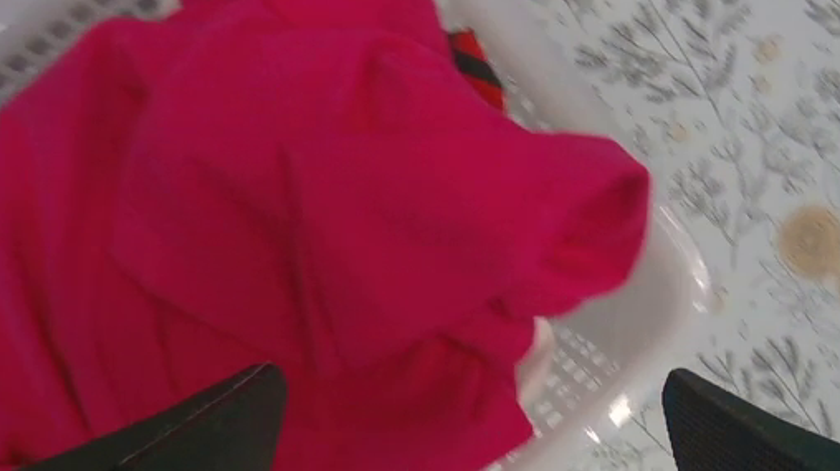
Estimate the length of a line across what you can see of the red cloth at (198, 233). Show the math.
Real size ~ 20.5 cm
Edge pixels: (23, 93), (484, 464)
Size in the image = sqrt((484 - 23)**2 + (464 - 93)**2) = 592 px
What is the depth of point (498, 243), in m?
0.206
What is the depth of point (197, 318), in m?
0.217
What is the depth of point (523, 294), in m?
0.222
